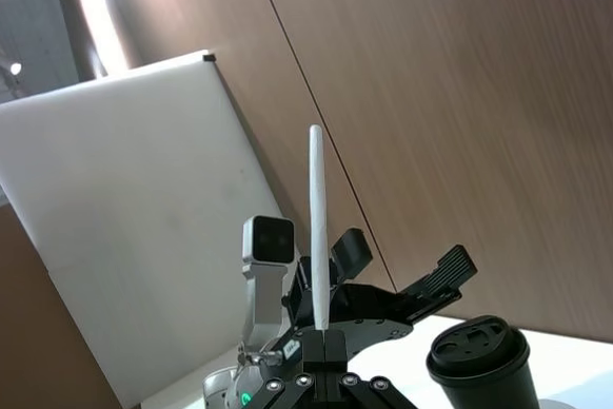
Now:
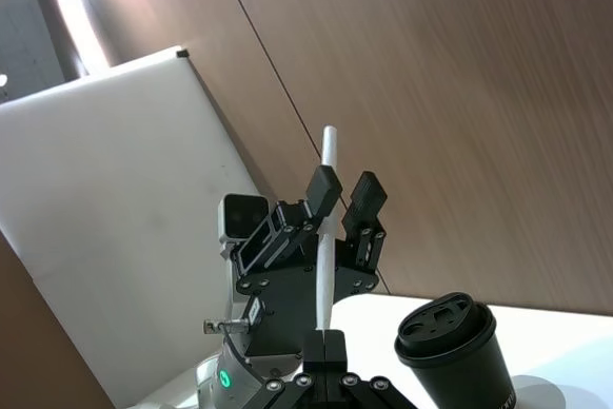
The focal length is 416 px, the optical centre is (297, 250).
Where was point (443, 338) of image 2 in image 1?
[479, 361]
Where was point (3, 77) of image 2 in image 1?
[18, 66]
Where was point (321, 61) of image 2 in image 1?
[356, 78]
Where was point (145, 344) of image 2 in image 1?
[154, 343]
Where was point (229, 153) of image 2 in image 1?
[248, 158]
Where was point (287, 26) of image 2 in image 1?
[323, 41]
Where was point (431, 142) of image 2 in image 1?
[463, 166]
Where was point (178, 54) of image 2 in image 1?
[205, 58]
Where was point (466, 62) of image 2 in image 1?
[508, 92]
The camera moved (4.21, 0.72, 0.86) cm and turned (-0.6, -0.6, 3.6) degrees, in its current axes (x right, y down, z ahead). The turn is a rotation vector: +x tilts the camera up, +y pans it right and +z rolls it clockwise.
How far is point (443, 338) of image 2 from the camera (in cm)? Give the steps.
Match in image 1: (479, 361)
Lens distortion: small
Corrected for the turn = (479, 361) rotated by (0.6, 0.6, -3.6) degrees = (490, 345)
Parallax in x = 490 - 443 = 47 px
Pixels from centre = 490 - 297 = 193 px
Depth = (focal length · move right - pixels from centre · move ahead) / parallax = (416 · 4.21 - 193 · 0.86) / 47 = (1751.36 - 165.98) / 47 = 1585.38 / 47 = 33.7 cm
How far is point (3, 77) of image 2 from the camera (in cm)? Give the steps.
Match in image 1: (18, 66)
Lens distortion: small
Corrected for the turn = (18, 66) rotated by (0.6, 0.6, -3.6) degrees = (12, 80)
Parallax in x = 12 - 3 = 9 px, too small to triangulate
Depth by eye ≈ 261.2 cm
